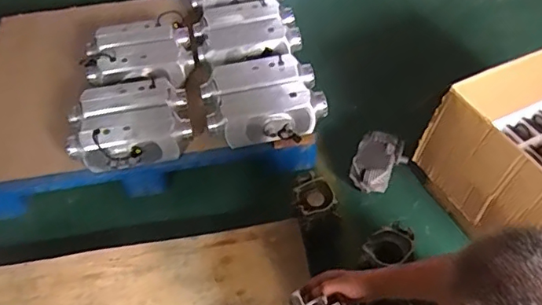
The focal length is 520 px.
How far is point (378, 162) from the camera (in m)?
1.709
